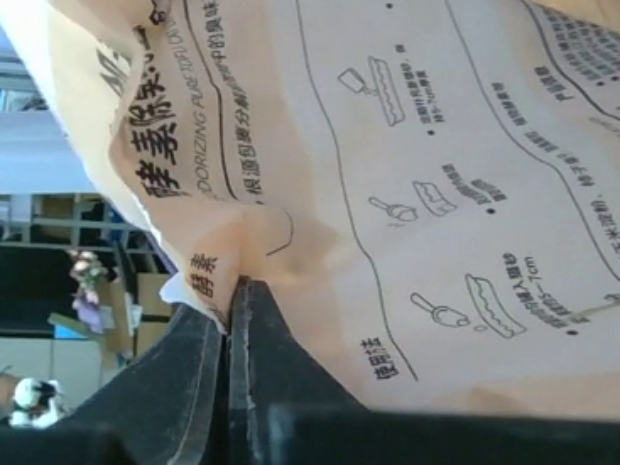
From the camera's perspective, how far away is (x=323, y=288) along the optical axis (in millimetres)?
143

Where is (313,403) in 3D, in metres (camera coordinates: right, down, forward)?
(0.000, 0.019, 0.084)

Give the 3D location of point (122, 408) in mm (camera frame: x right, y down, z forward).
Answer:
(-21, 19, 79)

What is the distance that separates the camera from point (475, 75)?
7.66 inches

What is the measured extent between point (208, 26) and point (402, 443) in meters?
0.161

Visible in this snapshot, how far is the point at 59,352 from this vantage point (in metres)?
3.990

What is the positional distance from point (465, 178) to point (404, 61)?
0.042m

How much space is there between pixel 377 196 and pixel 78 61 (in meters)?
0.069

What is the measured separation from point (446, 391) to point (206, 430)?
2.65 inches

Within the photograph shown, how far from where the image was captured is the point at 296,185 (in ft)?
0.520

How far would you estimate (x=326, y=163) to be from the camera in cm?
16.4

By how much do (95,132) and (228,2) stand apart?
0.074m

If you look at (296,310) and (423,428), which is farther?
(296,310)

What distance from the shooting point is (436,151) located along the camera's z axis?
0.172 m

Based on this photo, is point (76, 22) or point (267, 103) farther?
point (267, 103)

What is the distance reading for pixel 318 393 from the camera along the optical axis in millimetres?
87

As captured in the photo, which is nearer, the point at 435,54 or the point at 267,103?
the point at 267,103

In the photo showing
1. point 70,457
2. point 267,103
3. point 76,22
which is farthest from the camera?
point 267,103

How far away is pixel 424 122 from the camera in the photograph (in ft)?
0.584

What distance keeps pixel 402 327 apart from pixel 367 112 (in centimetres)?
6.0

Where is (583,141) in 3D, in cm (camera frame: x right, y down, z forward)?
(6.4, -2.2, 17.8)

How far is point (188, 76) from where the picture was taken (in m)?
0.165

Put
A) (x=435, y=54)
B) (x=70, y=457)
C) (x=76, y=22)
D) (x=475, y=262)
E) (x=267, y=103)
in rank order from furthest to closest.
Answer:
(x=435, y=54), (x=267, y=103), (x=475, y=262), (x=76, y=22), (x=70, y=457)
